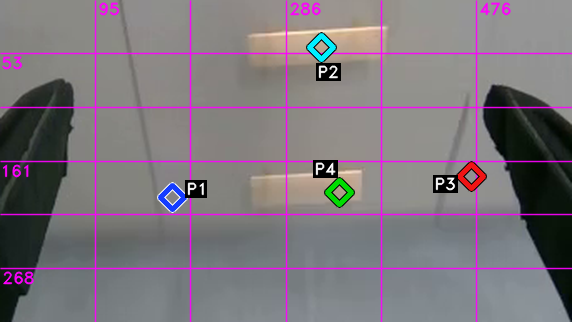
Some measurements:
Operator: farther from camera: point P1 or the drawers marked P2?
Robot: point P1
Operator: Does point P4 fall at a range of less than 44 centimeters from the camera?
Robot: Nope.
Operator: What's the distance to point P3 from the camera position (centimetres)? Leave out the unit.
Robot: 77.9
